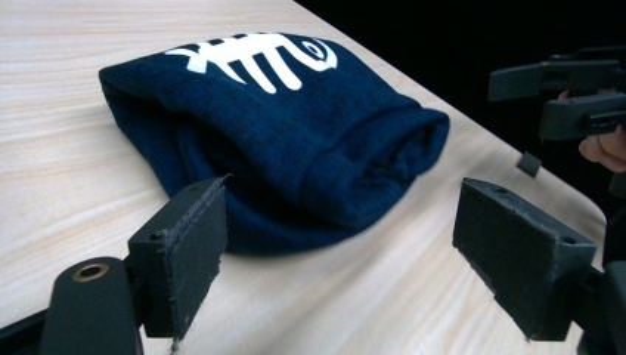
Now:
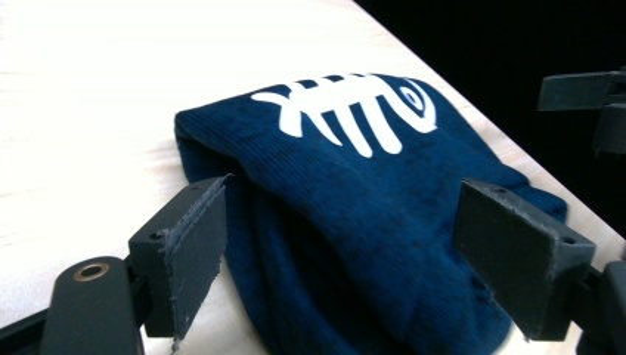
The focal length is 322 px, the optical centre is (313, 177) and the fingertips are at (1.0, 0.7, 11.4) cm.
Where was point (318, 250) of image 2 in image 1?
[231, 157]
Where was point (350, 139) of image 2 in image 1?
[256, 81]
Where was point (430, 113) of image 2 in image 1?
[331, 60]
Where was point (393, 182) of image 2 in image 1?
[296, 110]
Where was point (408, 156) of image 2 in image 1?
[308, 90]
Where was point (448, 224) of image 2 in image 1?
[345, 135]
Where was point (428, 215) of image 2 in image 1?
[328, 131]
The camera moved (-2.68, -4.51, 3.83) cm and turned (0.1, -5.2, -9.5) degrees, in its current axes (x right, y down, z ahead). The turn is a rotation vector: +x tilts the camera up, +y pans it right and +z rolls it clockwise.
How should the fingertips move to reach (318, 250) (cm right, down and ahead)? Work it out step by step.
In image 1: (231, 157)
Lens distortion: small
Corrected for the turn = (231, 157) rotated by (-0.1, 5.2, 9.5) degrees = (266, 147)
Disparity in y = 147 - 250 = -103 px
Pixels from centre = 147 - 177 = -30 px
Depth = (focal length * move down - pixels from centre * move ahead) / disparity = (322 * (-4.51) - (-30) * 3.83) / (-103) = (-1452.22 - (-114.9)) / (-103) = -1337.32 / (-103) = 13.0 cm
Right of the camera = (x - centre x) * depth / focal length = (318 - 313) * 13.0 / 322 = 0.2 cm
Down from the camera = (y - centre y) * depth / focal length = (250 - 177) * 13.0 / 322 = 2.9 cm
Offset = (right, down, depth) - fingertips = (0.2, 2.9, 13.0) - (1.0, 0.7, 11.4) = (-0.8, 2.2, 1.6) cm
Would the fingertips close on that exact spot? no
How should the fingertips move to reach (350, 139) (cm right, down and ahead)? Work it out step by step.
In image 1: (256, 81)
Lens distortion: small
Corrected for the turn = (256, 81) rotated by (-0.1, 5.2, 9.5) degrees = (302, 77)
Disparity in y = 77 - 139 = -62 px
Pixels from centre = 77 - 177 = -100 px
Depth = (focal length * move down - pixels from centre * move ahead) / disparity = (322 * (-4.51) - (-100) * 3.83) / (-62) = (-1452.22 - (-383)) / (-62) = -1069.22 / (-62) = 17.2 cm
Right of the camera = (x - centre x) * depth / focal length = (350 - 313) * 17.2 / 322 = 2.0 cm
Down from the camera = (y - centre y) * depth / focal length = (139 - 177) * 17.2 / 322 = -2.0 cm
Offset = (right, down, depth) - fingertips = (2.0, -2.0, 17.2) - (1.0, 0.7, 11.4) = (1.0, -2.7, 5.8) cm
Would the fingertips close on that exact spot? no
